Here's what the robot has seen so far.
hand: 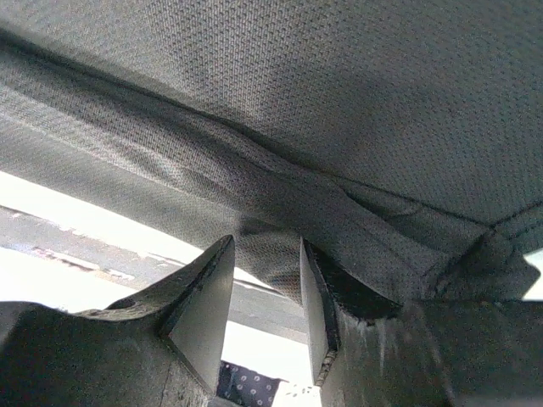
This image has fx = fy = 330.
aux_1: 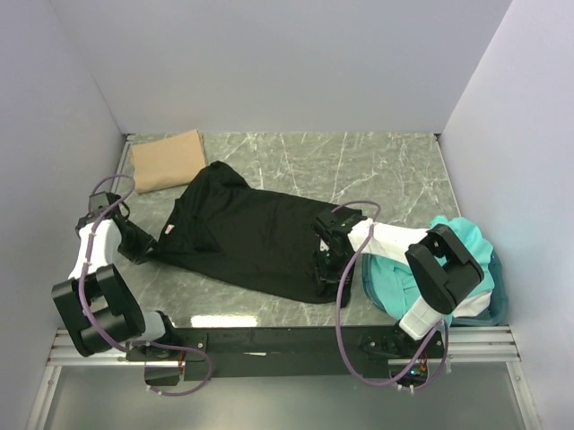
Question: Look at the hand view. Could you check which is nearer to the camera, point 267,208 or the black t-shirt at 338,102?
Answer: The black t-shirt at 338,102.

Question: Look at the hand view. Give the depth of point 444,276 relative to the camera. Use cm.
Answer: 11.8 cm.

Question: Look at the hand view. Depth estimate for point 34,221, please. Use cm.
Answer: 24.4 cm.

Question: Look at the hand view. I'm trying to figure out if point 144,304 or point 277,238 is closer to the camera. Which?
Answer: Point 144,304.

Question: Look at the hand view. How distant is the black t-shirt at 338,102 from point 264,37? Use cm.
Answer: 2.4 cm.

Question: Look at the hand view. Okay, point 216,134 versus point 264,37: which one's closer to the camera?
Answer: Point 264,37.

